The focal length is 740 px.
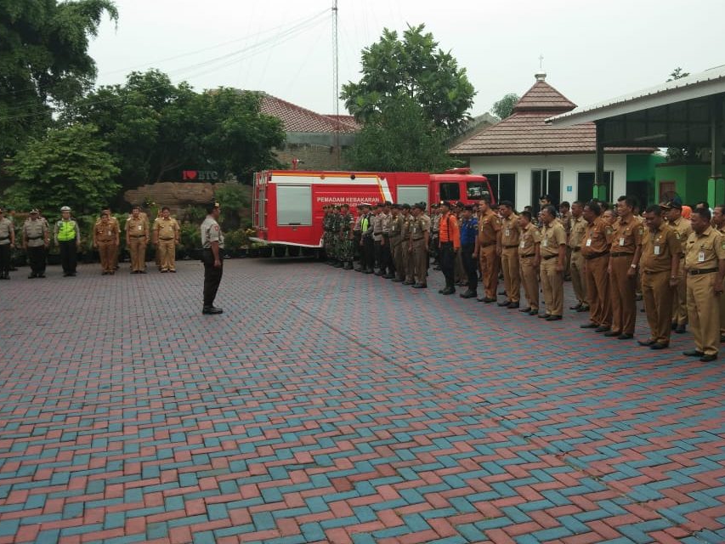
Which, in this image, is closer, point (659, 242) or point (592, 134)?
point (659, 242)

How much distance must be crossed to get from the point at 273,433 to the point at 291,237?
15.2 metres

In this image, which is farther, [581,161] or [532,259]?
[581,161]

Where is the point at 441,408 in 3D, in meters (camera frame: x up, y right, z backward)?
(-1.16, 0.67, -6.25)

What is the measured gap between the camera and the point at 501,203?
486 inches

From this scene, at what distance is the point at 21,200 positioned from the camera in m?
22.7

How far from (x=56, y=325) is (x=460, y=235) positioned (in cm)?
720

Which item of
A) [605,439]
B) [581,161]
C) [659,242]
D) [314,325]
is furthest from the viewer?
[581,161]

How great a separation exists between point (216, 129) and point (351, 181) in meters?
9.63

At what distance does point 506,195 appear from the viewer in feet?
93.9

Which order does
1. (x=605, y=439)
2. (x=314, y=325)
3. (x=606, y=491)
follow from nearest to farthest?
1. (x=606, y=491)
2. (x=605, y=439)
3. (x=314, y=325)

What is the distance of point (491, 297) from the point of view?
12.8 metres

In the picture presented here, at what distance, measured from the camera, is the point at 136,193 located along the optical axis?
26376mm

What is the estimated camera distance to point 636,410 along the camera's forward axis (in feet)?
19.9

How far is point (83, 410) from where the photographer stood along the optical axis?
6.46 meters

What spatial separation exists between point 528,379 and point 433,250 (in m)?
12.8

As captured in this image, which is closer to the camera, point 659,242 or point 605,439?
point 605,439

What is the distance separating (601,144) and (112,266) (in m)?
12.9

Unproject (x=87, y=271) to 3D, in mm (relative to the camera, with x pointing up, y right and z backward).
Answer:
(12, -7363, -20069)

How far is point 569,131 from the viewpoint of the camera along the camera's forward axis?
28.3 m

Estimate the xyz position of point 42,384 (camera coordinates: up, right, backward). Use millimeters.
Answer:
(-1113, -3154, -7401)

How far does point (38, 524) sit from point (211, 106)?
26.4 meters

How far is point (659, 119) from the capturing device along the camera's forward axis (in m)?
19.3
